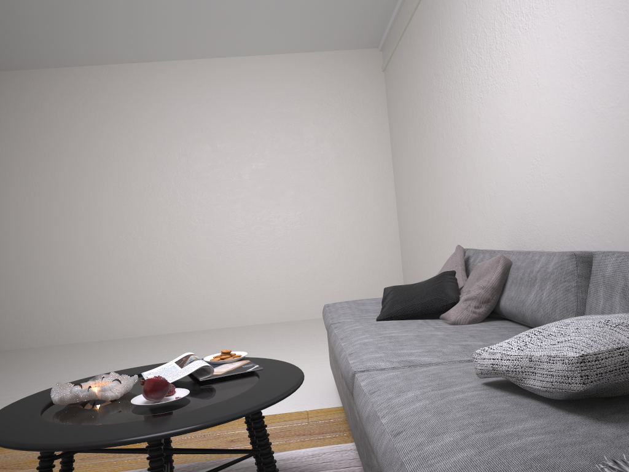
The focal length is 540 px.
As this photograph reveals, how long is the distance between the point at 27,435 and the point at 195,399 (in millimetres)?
434

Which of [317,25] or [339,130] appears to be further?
[339,130]

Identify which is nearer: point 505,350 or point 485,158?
point 505,350

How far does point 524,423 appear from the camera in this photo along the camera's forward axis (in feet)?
3.57

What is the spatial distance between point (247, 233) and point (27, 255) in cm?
253

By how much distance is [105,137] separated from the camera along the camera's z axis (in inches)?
251

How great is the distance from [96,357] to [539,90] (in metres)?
4.53

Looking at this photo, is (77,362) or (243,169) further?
(243,169)

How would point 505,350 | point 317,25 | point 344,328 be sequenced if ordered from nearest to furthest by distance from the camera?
point 505,350 → point 344,328 → point 317,25

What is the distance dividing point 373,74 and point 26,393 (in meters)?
4.95

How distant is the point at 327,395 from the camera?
10.3ft

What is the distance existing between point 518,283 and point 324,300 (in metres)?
4.38

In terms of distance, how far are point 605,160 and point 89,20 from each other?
16.1 ft

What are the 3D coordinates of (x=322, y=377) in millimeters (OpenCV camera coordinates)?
(-88, 925, 3572)

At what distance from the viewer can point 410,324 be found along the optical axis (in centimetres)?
248

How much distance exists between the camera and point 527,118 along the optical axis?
2.91m

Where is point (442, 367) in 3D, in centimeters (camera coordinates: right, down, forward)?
(33, 40, 167)

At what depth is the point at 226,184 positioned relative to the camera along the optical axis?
6.49 metres

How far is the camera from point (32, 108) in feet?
20.7

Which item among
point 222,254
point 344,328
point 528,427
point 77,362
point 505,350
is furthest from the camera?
point 222,254

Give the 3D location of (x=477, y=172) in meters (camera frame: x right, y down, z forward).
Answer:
(0.97, -0.44, 3.75)

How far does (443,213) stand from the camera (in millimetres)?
4673

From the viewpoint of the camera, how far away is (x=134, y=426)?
136cm
